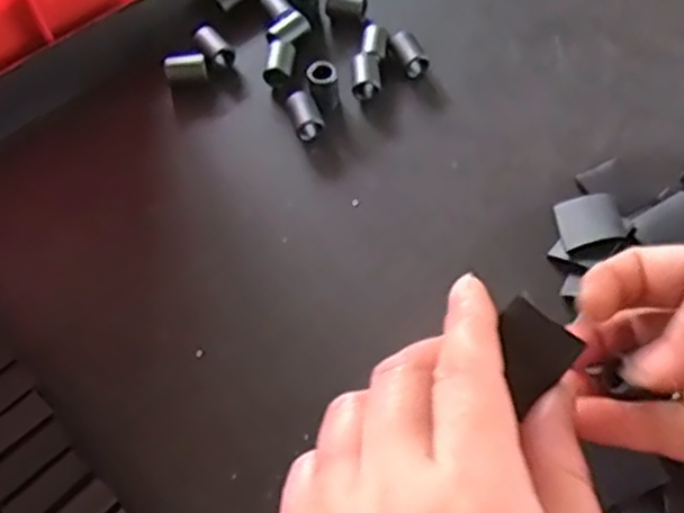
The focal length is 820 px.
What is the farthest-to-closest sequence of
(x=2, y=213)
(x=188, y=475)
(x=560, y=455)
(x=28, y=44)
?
(x=28, y=44)
(x=2, y=213)
(x=188, y=475)
(x=560, y=455)

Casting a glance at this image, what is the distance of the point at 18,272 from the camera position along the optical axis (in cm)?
34.8

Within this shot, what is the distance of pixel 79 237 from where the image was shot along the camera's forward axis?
0.363m

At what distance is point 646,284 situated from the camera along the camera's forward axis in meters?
0.271

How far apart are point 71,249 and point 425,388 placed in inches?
8.06

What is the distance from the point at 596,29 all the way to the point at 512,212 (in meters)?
0.128

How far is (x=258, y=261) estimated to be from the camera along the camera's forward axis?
361 millimetres

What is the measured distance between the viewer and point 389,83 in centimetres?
40.3

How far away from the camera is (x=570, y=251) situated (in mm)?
342

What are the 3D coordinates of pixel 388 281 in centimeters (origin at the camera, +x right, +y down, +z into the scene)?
(2.0, 1.1, 34.7)

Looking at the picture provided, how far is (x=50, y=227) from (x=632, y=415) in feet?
0.831

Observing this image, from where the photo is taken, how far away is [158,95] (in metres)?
0.410

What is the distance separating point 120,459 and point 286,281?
0.100m

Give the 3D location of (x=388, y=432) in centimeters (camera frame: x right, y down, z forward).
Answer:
(1.2, 4.5, 20.8)

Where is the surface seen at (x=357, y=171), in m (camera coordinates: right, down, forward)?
(0.007, -0.040, 0.381)

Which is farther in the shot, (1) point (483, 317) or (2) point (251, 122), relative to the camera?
(2) point (251, 122)

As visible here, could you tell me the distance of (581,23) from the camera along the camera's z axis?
42.4cm

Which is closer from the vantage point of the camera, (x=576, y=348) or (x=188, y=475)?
(x=576, y=348)

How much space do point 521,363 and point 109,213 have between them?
0.217 metres

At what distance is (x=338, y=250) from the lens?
0.359m

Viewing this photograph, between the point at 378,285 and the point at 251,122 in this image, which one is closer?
the point at 378,285

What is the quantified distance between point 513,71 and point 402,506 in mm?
275

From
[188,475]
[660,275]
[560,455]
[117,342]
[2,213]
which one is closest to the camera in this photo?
[560,455]
